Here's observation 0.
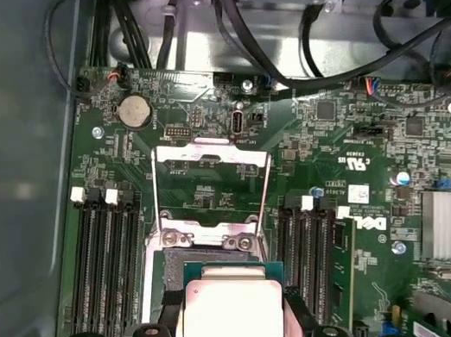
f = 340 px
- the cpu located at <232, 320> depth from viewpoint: 14.6 cm
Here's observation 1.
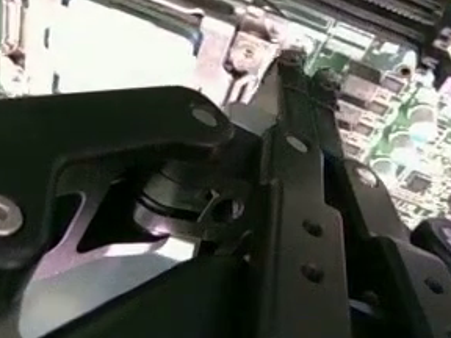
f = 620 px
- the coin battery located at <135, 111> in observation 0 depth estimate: 21.4 cm
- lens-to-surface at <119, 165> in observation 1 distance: 9.7 cm
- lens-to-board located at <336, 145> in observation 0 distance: 22.3 cm
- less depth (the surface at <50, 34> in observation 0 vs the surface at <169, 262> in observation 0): The surface at <50, 34> in observation 0
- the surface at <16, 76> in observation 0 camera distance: 15.5 cm
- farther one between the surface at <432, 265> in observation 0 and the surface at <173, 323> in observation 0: The surface at <432, 265> in observation 0
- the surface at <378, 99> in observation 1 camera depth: 18.7 cm
